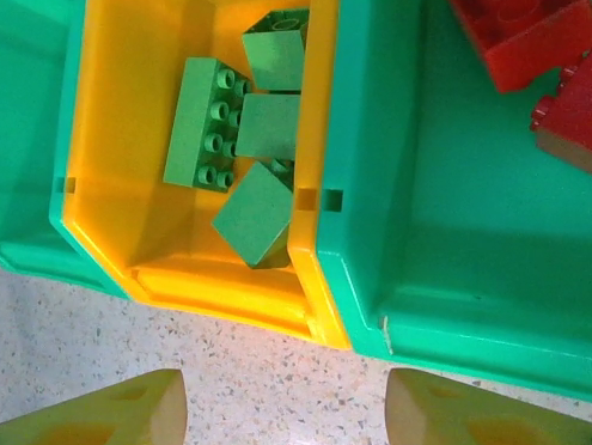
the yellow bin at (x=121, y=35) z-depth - 208 millimeters.
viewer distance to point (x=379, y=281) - 173 millimeters.
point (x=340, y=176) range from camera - 141 millimeters.
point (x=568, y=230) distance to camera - 181 millimeters.
